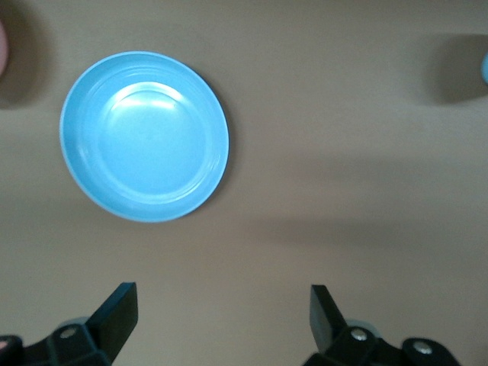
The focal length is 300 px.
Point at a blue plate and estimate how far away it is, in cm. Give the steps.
Position in the image: (145, 136)
Endpoints: (59, 136), (229, 136)
Size in the image = 229 - 59 = 170 px
True size ~ 19.8 cm
Distance from the camera = focal length * true size / size in the image = 300 * 19.8 / 170 = 34.9 cm
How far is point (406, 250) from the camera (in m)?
0.397
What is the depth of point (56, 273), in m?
0.415
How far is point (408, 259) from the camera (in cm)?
40.0
